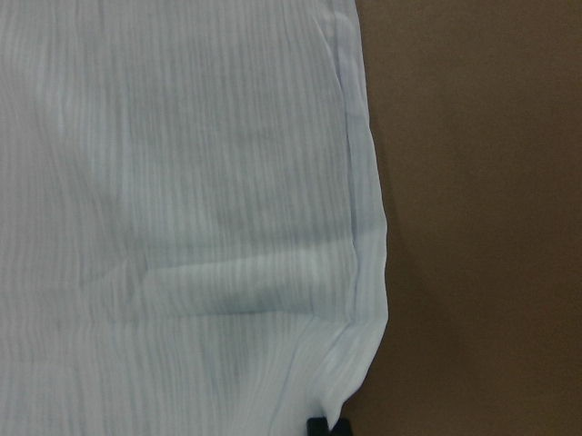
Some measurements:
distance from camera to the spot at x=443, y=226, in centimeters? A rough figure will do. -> About 21 cm
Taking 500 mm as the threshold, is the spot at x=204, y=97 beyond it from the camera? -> No
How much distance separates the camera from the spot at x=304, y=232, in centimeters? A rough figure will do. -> About 22 cm
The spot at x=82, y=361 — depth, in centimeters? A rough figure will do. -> About 22 cm
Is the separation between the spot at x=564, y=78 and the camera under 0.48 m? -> Yes
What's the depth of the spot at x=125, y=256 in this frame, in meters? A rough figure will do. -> About 0.22 m
